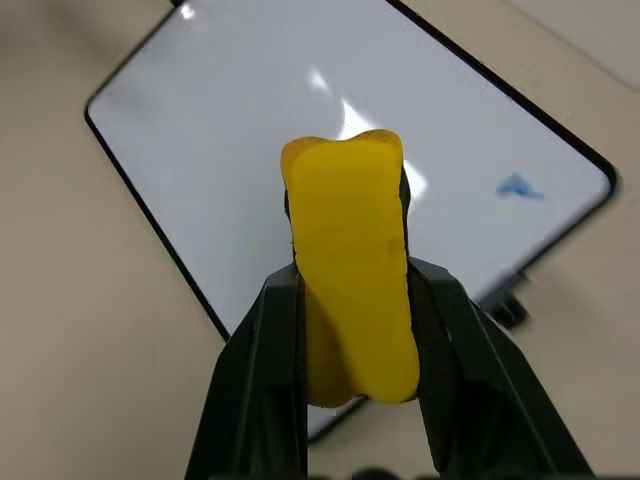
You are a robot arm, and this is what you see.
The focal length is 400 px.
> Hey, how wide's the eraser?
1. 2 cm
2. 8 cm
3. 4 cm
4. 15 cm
1
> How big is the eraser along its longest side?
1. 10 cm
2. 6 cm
2
